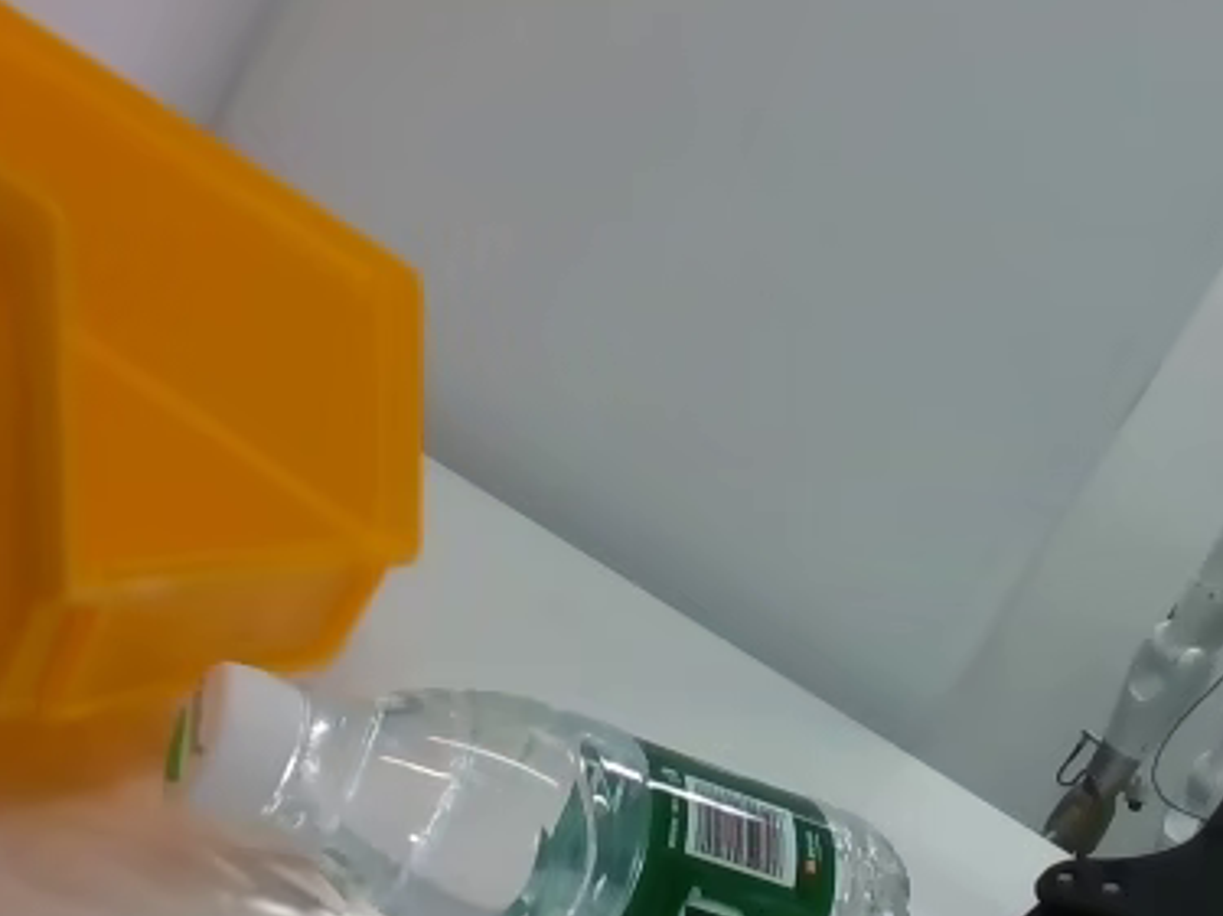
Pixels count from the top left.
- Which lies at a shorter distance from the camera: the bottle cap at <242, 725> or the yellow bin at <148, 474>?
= bottle cap
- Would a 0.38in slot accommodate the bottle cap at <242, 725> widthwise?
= no
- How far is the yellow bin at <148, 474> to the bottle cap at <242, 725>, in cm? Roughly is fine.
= 12
